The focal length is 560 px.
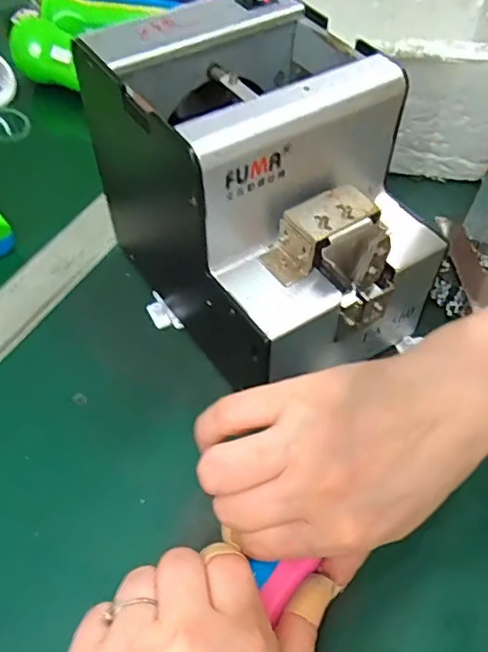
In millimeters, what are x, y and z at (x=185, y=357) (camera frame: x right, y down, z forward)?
(-37, 23, 355)

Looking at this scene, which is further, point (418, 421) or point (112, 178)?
point (112, 178)

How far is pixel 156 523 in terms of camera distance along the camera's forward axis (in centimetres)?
28.9

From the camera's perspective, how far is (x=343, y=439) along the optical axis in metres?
0.210

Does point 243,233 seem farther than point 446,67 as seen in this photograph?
No

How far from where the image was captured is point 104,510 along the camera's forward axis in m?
0.295

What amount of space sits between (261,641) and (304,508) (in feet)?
0.167

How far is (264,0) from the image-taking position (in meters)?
0.335

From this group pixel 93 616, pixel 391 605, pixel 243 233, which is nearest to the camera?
pixel 93 616

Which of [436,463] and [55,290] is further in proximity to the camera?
[55,290]

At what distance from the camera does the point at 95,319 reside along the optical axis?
15.05 inches

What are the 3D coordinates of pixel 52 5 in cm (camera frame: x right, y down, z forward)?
(-17.5, -28.5, 56.4)

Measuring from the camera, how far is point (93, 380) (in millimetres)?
348

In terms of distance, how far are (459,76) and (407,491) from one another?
12.69 inches

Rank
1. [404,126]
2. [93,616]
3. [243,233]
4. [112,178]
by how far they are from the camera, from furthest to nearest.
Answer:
[404,126] → [112,178] → [243,233] → [93,616]

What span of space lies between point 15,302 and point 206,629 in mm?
275

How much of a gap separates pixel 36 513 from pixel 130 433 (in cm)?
6.8

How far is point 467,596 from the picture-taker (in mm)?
263

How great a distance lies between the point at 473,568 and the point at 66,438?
0.237 meters

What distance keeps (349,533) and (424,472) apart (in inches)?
1.58

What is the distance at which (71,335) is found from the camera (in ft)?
1.217

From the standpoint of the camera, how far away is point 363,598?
10.30 inches

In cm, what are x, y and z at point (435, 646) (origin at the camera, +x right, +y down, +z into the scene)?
(9.3, 15.6, 24.7)
